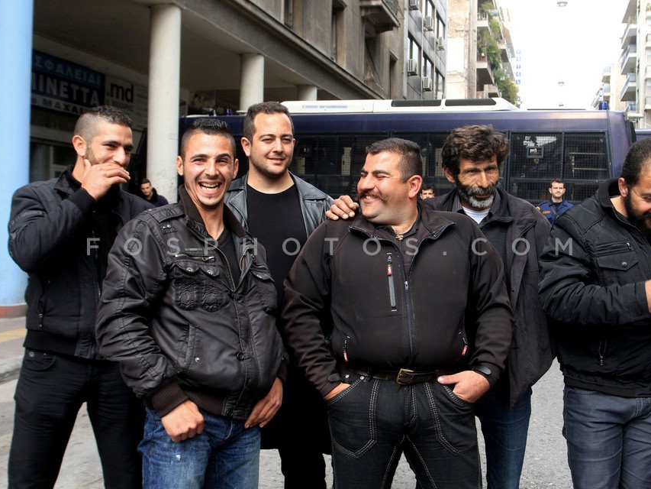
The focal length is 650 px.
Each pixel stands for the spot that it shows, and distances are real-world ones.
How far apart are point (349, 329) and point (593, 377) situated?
3.40 feet

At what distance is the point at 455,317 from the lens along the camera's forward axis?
2522mm

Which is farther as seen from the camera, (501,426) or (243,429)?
(501,426)

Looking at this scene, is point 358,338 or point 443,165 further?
point 443,165

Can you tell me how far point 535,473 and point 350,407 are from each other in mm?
2274

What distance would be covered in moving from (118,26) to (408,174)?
12014mm

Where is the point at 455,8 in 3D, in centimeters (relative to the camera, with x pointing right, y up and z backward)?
(804, 1464, -4041)

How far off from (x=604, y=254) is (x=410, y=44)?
92.7 feet

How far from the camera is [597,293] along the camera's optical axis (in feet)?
8.20

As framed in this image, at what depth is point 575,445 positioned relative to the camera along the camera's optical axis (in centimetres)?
272

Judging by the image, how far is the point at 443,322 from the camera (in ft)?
8.17

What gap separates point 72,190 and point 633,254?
2340mm

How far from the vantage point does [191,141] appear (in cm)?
257

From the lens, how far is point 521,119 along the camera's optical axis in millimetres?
11544

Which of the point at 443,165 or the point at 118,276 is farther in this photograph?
the point at 443,165

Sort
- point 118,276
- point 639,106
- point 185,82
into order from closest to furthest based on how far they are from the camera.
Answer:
point 118,276
point 185,82
point 639,106

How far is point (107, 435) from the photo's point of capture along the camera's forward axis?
270 centimetres

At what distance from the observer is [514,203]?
313cm

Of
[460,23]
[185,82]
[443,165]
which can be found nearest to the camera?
[443,165]

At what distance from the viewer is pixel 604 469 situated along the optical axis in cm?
264

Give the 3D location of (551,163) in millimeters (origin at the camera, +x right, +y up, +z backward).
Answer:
(3977, 1417, -11462)

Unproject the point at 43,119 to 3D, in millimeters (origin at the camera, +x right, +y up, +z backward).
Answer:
(-5531, 2444, -12832)

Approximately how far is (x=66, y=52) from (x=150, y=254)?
1331cm
